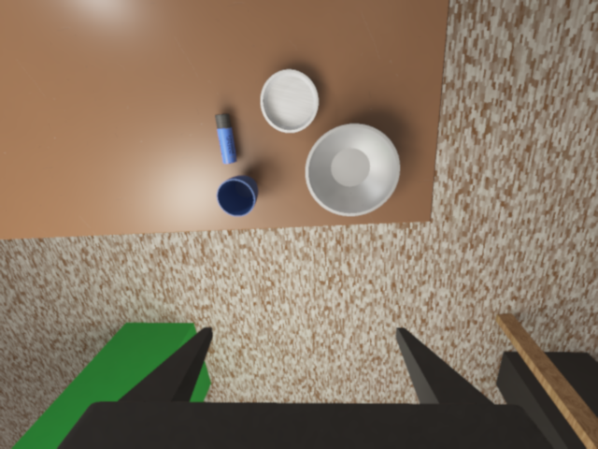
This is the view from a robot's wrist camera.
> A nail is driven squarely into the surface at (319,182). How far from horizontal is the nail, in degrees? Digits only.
46
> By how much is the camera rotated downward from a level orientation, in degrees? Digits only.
66
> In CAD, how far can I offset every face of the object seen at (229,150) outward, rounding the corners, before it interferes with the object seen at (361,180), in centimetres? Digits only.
11.2
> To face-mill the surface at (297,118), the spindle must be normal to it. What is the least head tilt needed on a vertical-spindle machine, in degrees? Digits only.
1
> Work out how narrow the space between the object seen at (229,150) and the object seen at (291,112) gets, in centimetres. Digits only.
5.1
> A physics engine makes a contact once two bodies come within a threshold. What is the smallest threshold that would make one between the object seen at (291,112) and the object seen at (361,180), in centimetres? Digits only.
3.0
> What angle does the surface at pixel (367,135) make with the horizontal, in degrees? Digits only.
49
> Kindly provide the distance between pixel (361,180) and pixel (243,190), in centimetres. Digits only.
18.8
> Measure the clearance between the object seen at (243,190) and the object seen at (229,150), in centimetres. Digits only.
2.0
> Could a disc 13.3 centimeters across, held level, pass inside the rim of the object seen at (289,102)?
no
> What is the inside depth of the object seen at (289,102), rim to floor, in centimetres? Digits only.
1.4
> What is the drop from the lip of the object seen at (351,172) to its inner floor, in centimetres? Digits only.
3.2
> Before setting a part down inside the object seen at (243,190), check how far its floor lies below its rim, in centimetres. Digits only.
5.6
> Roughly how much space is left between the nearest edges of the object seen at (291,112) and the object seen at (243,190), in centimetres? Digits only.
8.2
